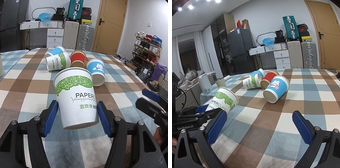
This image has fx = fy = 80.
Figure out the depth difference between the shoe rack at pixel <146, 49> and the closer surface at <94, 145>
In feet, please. 5.3 feet behind.
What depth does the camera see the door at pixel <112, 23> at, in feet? Roughly 9.1 feet.
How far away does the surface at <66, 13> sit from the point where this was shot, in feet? Looks like 6.9 feet.
